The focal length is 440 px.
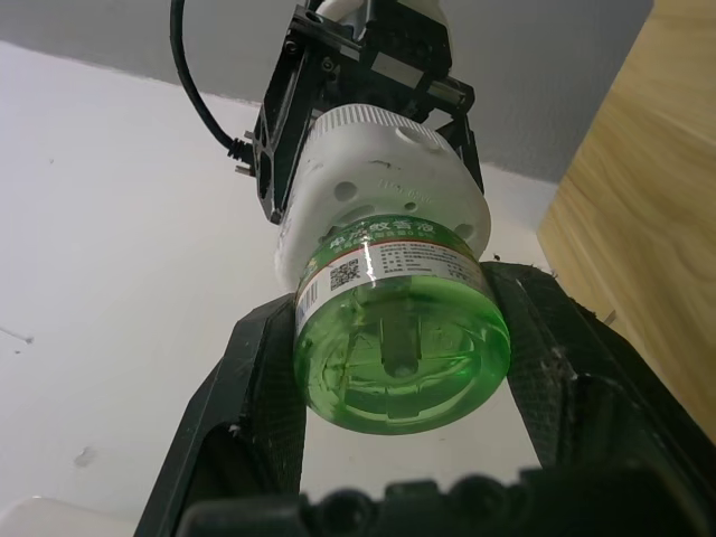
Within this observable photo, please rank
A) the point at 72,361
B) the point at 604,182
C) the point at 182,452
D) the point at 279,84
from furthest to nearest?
the point at 604,182, the point at 72,361, the point at 279,84, the point at 182,452

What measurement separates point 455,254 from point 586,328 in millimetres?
26

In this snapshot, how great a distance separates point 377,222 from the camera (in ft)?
0.311

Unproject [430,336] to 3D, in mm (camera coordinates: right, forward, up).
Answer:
(13, 81, -13)

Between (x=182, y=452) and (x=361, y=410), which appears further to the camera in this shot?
(x=361, y=410)

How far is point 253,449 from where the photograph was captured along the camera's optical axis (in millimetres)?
63

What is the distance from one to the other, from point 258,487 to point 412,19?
171 millimetres

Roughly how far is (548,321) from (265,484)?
51 mm

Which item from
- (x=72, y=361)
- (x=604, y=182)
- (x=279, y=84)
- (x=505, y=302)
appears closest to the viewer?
(x=505, y=302)

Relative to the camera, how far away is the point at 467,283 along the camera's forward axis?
7.7 centimetres

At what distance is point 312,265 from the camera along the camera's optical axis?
0.093 metres

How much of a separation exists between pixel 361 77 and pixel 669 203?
0.327 m

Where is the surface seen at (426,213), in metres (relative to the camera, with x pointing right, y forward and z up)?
(0.017, 0.107, 0.013)

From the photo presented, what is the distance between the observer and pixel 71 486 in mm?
263

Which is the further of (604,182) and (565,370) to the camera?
(604,182)

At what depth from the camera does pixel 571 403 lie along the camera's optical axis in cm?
6.4

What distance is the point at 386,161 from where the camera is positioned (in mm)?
100

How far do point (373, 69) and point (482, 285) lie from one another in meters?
0.113

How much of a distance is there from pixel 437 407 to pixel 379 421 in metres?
0.012

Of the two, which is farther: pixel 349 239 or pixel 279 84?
pixel 279 84

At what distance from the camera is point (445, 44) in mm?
173

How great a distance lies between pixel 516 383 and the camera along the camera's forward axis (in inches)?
3.30

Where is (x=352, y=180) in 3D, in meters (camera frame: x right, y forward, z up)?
(-0.001, 0.101, 0.020)
